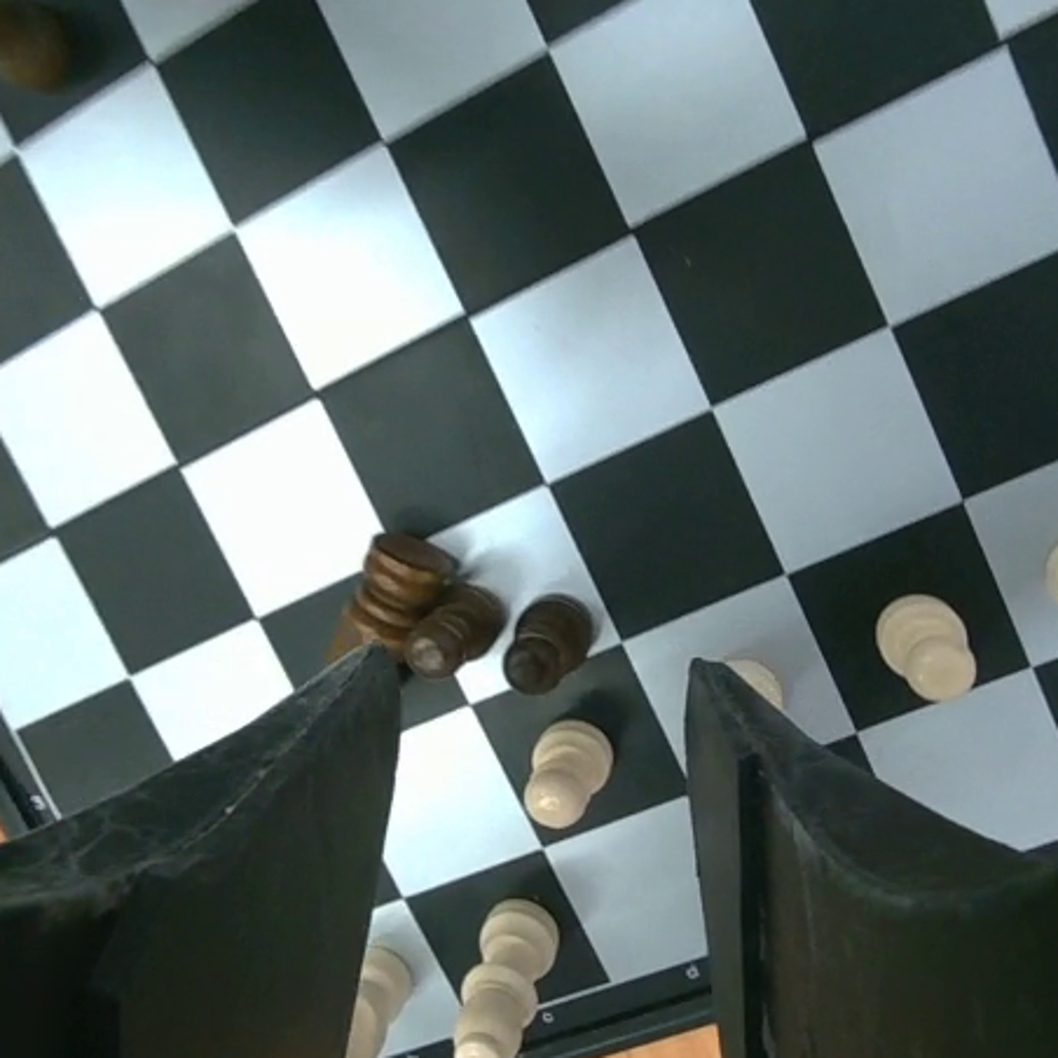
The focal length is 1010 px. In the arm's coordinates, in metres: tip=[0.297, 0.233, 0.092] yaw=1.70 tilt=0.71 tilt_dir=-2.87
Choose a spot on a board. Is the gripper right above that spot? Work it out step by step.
Board: pixel (736, 303)
Going straight down, the gripper lands at: (585, 593)
Error right in the image ≈ 0.030 m
Error up in the image ≈ 0.057 m
Image right, in the arm's axes = (cos(yaw), sin(yaw)) = (cos(1.70), sin(1.70)) = (-0.129, 0.992)
Image up, in the arm's axes = (-sin(yaw), cos(yaw)) = (-0.992, -0.129)
Move = error right × image right + error up × image up = 0.030 × (-0.129, 0.992) + 0.057 × (-0.992, -0.129) = (-0.060, 0.022) m
Target = tip + move = (0.297, 0.233) + (-0.060, 0.022) = (0.237, 0.255) m
Distance to move = √((-0.060)² + 0.022²) = 0.064 m
Lined up (within 0.02 m)? 0.064 ≥ 0.02, so no
